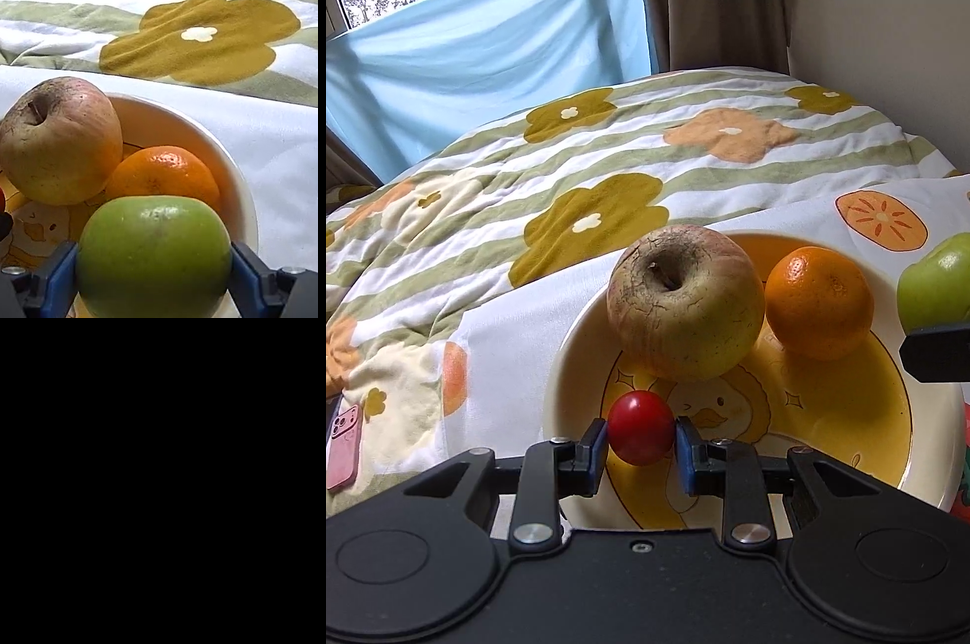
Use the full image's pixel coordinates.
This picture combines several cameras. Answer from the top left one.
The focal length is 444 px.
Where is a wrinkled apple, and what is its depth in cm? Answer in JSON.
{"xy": [59, 140], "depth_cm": 21.8}
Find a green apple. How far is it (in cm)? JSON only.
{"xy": [154, 267], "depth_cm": 11.9}
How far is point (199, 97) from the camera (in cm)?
32.3
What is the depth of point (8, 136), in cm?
22.9
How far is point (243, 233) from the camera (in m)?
0.206
